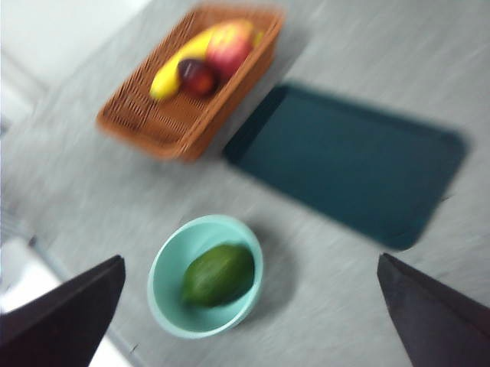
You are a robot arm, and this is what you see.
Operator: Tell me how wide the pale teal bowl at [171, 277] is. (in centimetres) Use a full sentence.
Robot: The physical width of the pale teal bowl at [171, 277] comes out to 11.5 centimetres.
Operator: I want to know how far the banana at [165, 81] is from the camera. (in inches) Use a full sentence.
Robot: From the lens, the banana at [165, 81] is about 21.7 inches away.
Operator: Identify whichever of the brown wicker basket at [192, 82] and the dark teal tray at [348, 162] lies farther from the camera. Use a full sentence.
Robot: Comparing the dark teal tray at [348, 162] and the brown wicker basket at [192, 82], the more distant object is the brown wicker basket.
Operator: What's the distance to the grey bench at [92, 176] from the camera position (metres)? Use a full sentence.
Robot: In camera coordinates, the grey bench at [92, 176] has a depth of 0.555 metres.
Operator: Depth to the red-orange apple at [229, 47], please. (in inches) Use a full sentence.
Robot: The red-orange apple at [229, 47] is at a depth of 19.8 inches.
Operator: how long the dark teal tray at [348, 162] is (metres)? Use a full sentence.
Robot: The true length of the dark teal tray at [348, 162], not its pixel size, is 0.274 metres.
